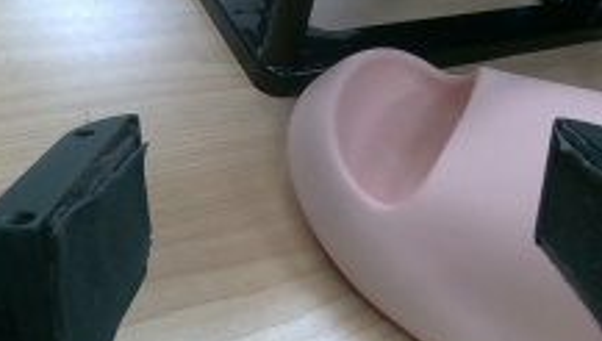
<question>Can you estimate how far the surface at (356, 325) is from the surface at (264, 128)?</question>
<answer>They're about 9.6 cm apart.</answer>
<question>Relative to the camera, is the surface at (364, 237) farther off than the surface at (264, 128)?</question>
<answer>No.</answer>
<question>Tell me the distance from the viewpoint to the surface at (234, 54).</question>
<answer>The depth is 28.7 cm.</answer>
